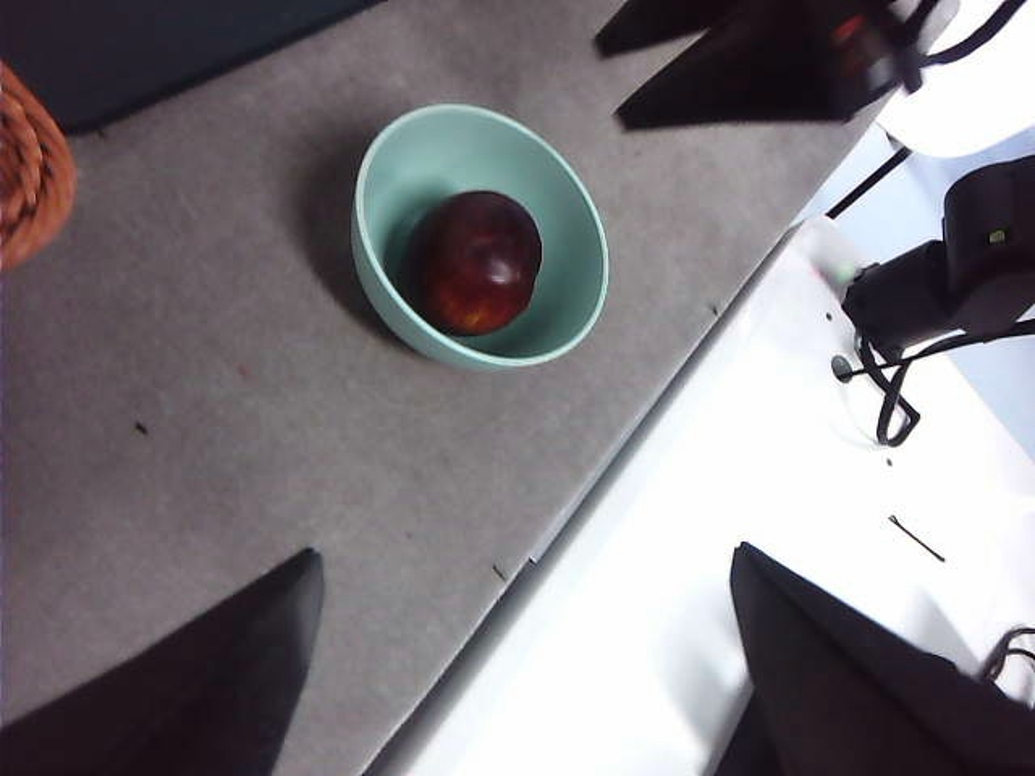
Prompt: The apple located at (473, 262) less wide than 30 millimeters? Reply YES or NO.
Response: NO

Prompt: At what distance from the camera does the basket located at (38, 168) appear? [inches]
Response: 8.8 inches

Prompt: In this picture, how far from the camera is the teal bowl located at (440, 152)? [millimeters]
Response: 344 millimeters

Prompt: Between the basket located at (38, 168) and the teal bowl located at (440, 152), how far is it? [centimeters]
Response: 16.7 centimeters

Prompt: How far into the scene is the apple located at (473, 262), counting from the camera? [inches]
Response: 12.1 inches

